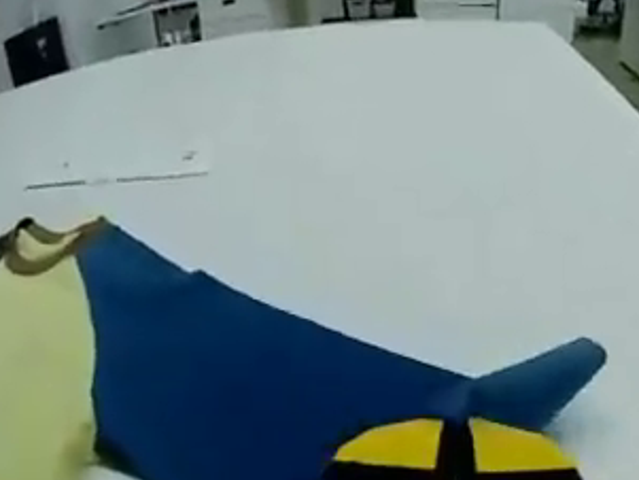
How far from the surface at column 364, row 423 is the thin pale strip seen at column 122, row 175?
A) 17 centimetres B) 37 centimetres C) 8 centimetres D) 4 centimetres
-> B
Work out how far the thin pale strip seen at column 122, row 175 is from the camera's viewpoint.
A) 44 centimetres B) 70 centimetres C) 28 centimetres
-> A
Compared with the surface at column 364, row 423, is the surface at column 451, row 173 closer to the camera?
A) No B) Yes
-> A
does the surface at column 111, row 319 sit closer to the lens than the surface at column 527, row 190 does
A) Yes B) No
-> A
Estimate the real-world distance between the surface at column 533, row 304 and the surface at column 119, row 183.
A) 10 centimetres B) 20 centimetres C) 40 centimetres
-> C
